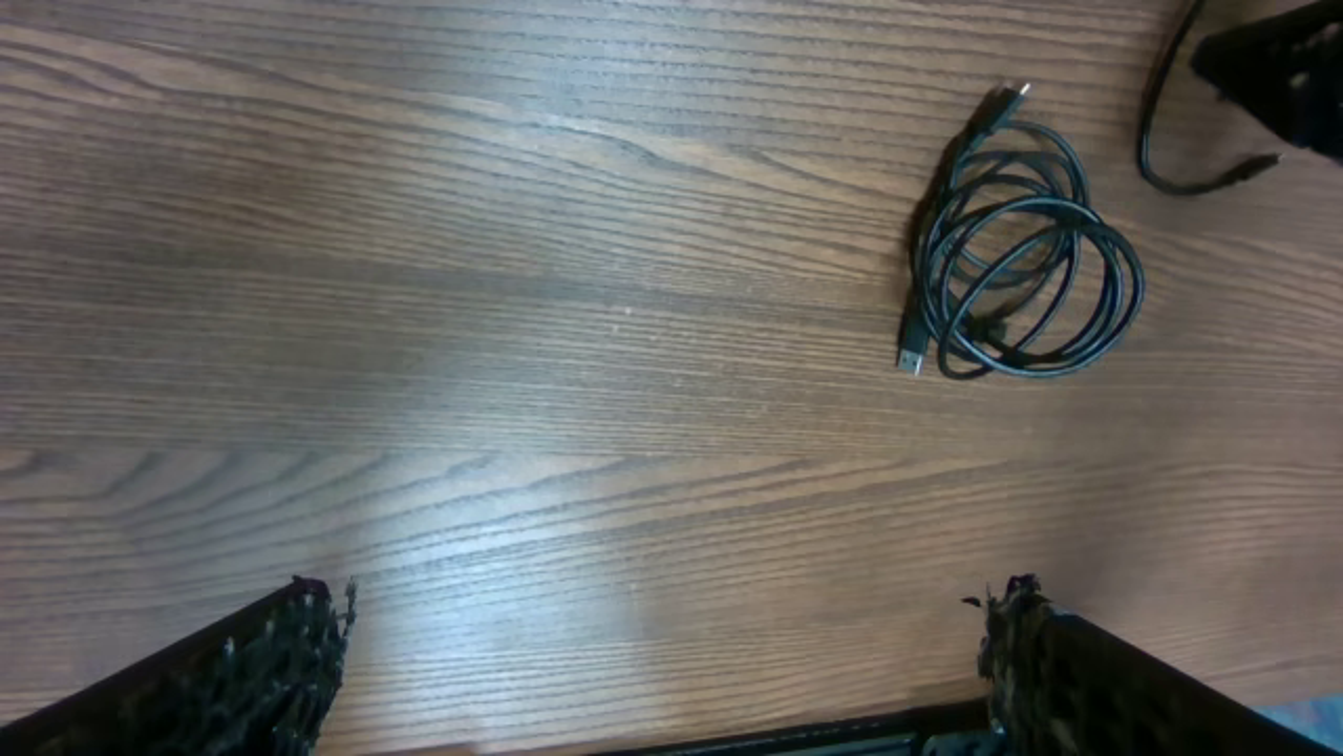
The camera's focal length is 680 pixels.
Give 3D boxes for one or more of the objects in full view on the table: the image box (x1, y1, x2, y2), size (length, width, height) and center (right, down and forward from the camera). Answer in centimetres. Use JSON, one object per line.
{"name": "coiled black USB cable", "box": [898, 86, 1144, 380], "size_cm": [17.3, 14.7, 7.2], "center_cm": [20.0, -4.7, 36.5]}

